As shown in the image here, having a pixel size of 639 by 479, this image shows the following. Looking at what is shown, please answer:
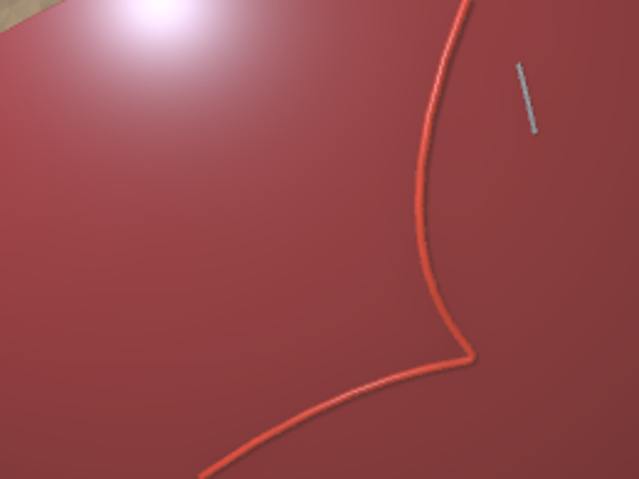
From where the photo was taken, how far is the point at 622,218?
0.318 m

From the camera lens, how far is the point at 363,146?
324 mm

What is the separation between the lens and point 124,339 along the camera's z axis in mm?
354

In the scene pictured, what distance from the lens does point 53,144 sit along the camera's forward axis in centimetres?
33.4

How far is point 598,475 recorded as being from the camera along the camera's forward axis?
13.76 inches
